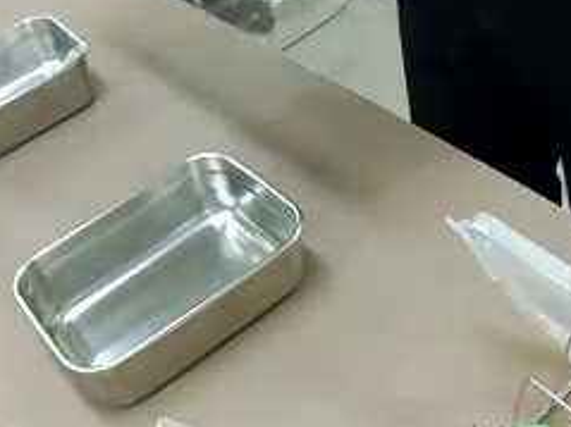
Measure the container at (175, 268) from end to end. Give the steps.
Actual span ≈ 19.3 cm
Opposite edges: (51, 352), (283, 197)
Span in pixels = sqrt((283 - 51)^2 + (352 - 197)^2) = 279 px
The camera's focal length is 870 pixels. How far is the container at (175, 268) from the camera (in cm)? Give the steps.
Depth = focal length * actual span / span in pixels = 870 * 19.3 / 279 = 60.2 cm
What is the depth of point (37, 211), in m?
0.73
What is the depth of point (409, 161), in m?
0.66
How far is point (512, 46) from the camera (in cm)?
80.1
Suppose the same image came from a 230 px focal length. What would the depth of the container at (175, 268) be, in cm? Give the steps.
Depth = focal length * actual span / span in pixels = 230 * 19.3 / 279 = 15.9 cm
